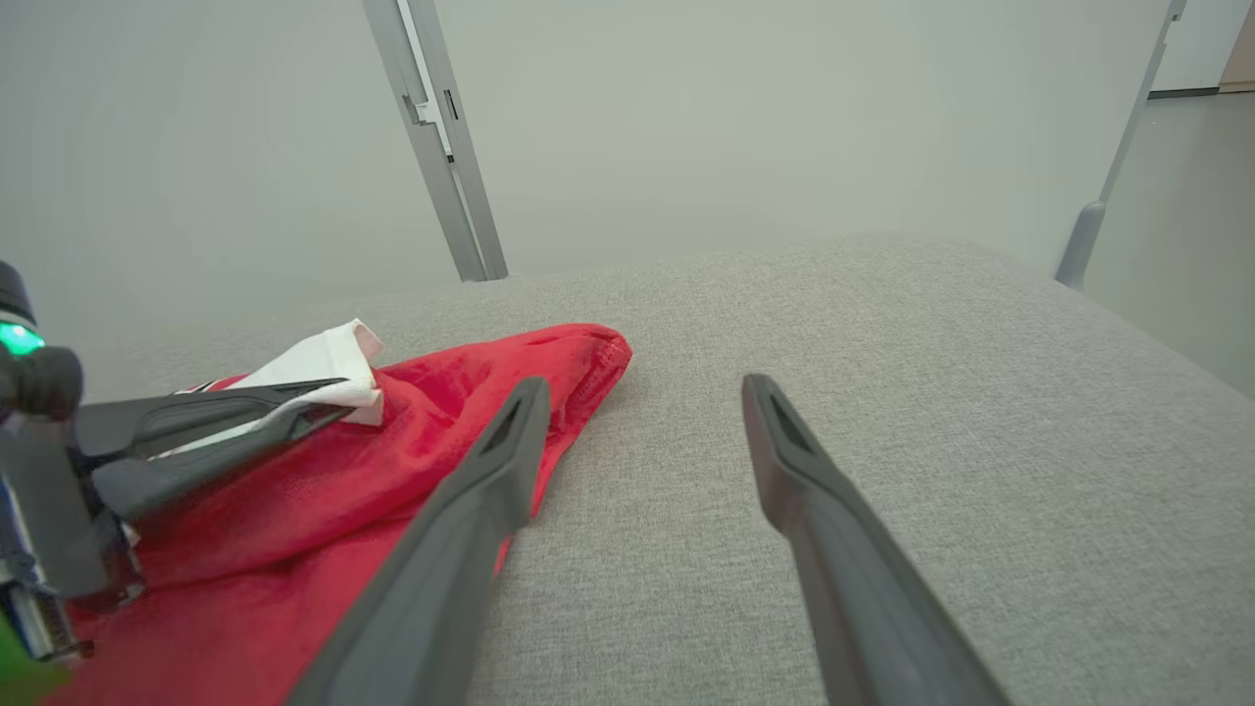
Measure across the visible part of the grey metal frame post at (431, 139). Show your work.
Real size ≈ 8.1 cm
Opposite edges: (412, 146), (467, 127)
Size in the image = sqrt((467 - 412)^2 + (146 - 127)^2) = 58 px
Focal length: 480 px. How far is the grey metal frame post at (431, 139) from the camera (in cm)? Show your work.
Depth = focal length * real size / size in the image = 480 * 8.1 / 58 = 67.0 cm
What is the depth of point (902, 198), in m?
0.731
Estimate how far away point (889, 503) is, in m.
0.202
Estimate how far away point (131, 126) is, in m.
0.619
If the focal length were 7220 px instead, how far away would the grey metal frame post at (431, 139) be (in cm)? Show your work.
Depth = focal length * real size / size in the image = 7220 * 8.1 / 58 = 1008.3 cm
